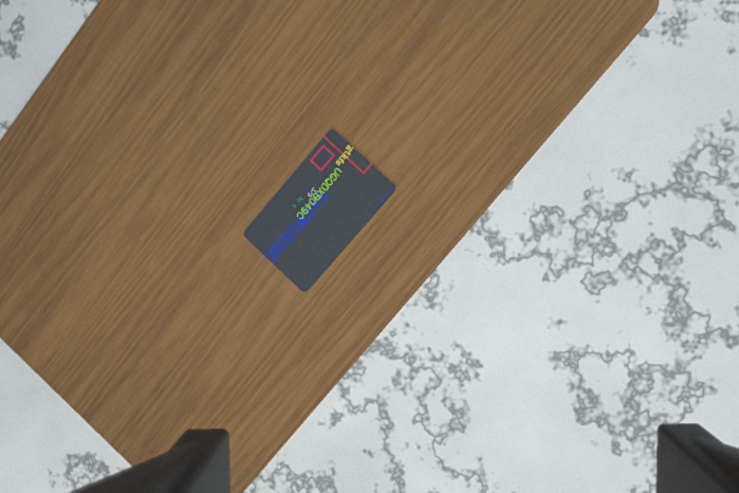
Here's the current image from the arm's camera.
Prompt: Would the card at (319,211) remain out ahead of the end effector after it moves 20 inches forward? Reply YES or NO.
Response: NO.

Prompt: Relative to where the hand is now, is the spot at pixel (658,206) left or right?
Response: Right.

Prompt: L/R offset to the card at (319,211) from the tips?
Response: Left: 5.5 centimeters.

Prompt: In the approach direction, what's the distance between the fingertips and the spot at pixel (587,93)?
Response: 27.6 centimeters.

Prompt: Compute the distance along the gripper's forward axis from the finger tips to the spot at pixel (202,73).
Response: 32.2 centimeters.

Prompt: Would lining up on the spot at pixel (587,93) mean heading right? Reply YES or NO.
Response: YES.

